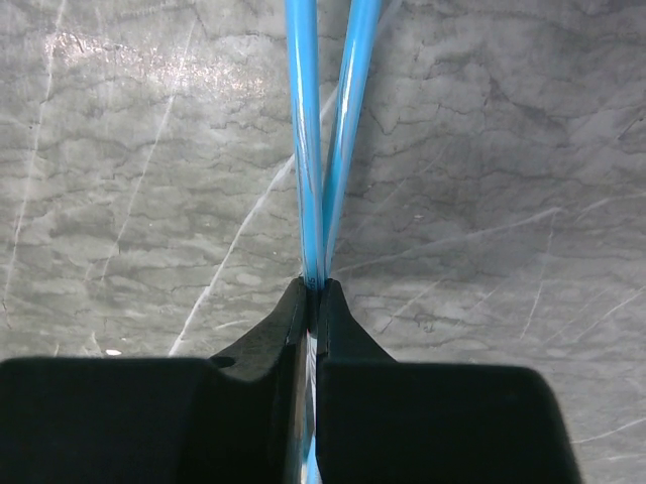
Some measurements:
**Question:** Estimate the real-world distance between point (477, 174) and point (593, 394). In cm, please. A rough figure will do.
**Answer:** About 15 centimetres

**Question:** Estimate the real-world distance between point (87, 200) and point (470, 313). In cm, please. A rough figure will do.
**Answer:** About 16 centimetres

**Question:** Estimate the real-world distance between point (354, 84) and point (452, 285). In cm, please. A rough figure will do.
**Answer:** About 9 centimetres

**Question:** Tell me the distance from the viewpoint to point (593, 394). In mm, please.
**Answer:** About 198 millimetres

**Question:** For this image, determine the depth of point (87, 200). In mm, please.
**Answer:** About 146 millimetres

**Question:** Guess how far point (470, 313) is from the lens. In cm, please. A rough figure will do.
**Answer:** About 17 centimetres

